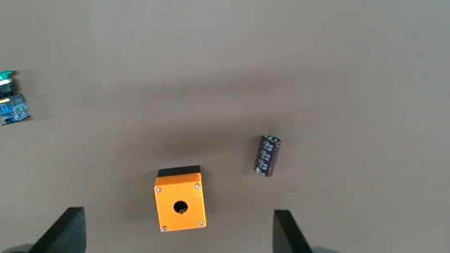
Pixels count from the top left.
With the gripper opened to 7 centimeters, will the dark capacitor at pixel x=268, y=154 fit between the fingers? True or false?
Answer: true
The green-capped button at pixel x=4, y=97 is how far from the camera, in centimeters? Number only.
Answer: 47.9
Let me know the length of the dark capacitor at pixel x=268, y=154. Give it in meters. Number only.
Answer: 0.069
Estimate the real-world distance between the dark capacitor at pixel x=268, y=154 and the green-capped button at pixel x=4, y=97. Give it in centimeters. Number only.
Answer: 41.5
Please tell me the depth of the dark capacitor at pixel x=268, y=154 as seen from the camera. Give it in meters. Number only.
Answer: 0.517
